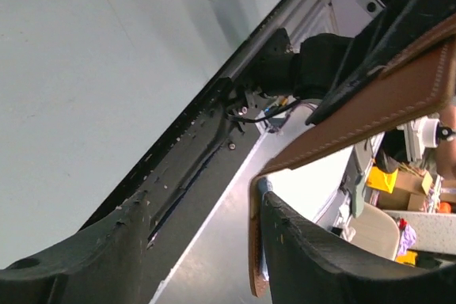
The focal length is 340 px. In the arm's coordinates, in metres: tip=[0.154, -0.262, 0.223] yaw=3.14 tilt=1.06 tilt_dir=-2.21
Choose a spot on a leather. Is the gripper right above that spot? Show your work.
Leather: at (409, 91)
Going straight down, the gripper lands at: (24, 161)
Gap right in the image ~ 0.015 m
Gap up in the image ~ 0.042 m
Image right, in the arm's axes = (cos(yaw), sin(yaw)) = (cos(3.14), sin(3.14)) = (-1.000, 0.002)
Image up, in the arm's axes = (-sin(yaw), cos(yaw)) = (-0.002, -1.000)
Move = gap right * image right + gap up * image up = 0.015 * (-1.000, 0.002) + 0.042 * (-0.002, -1.000) = (-0.015, -0.042) m
Target = tip + move = (0.154, -0.262) + (-0.015, -0.042) = (0.139, -0.304) m
Length of the move = sqrt((-0.015)**2 + (-0.042)**2) = 0.045 m
Lined up (within 0.02 m)? 0.045 >= 0.02, so no
